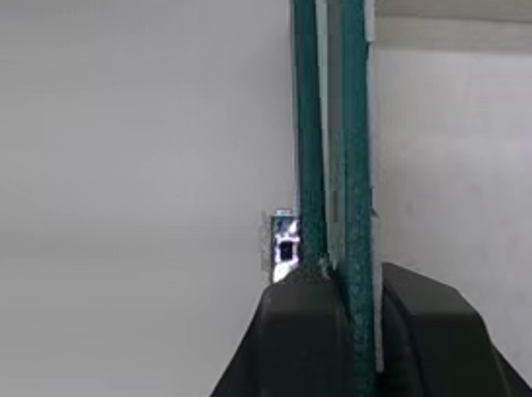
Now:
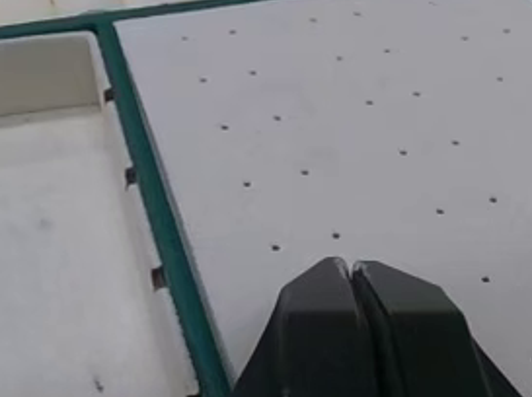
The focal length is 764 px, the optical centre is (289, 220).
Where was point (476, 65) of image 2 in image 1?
out of view
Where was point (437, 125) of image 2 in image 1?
out of view
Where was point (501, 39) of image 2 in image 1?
out of view
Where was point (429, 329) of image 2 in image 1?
on the gripper
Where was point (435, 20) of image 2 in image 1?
out of view
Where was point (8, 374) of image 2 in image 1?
out of view
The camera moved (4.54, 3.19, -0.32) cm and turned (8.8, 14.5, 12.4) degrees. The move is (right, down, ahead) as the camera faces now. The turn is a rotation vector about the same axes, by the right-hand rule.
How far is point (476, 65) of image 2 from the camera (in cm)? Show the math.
Same point in image 1: out of view, so can't triangulate
Depth by eye ~ 14.2 cm
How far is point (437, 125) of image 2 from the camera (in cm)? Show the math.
Same point in image 1: out of view, so can't triangulate
Depth by eye ~ 13.1 cm
